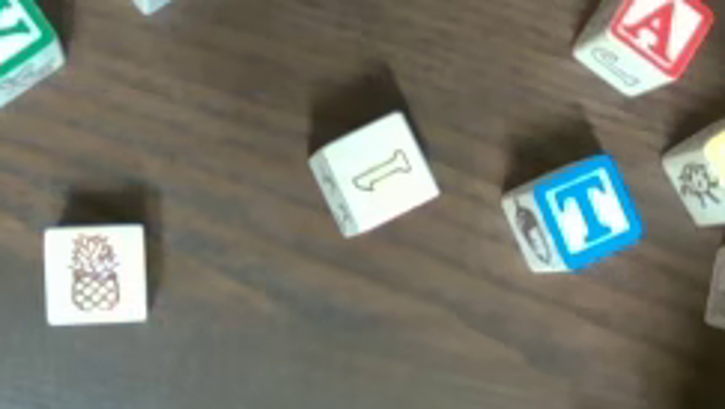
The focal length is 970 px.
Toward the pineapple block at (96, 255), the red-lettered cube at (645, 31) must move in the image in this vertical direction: down.
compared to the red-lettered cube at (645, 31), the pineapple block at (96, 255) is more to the left in this shot.
